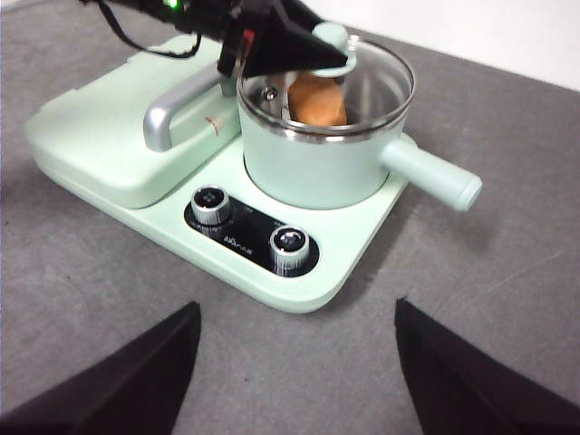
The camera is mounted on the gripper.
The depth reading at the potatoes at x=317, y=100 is 0.359 m.
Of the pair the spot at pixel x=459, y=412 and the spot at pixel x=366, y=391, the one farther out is the spot at pixel x=366, y=391.
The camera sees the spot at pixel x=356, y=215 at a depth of 0.381 m.
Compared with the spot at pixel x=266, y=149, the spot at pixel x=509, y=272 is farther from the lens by 0.059 m.
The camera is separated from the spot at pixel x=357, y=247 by 0.357 m.
